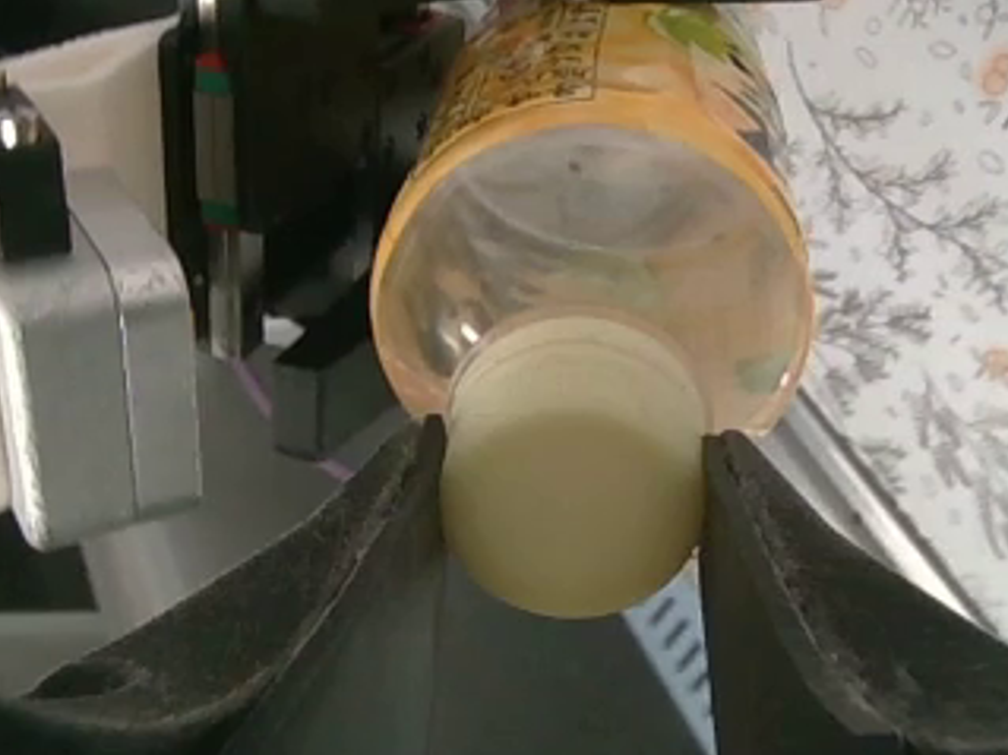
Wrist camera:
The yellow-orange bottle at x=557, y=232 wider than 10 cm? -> no
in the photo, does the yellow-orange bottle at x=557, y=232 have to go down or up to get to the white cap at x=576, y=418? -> down
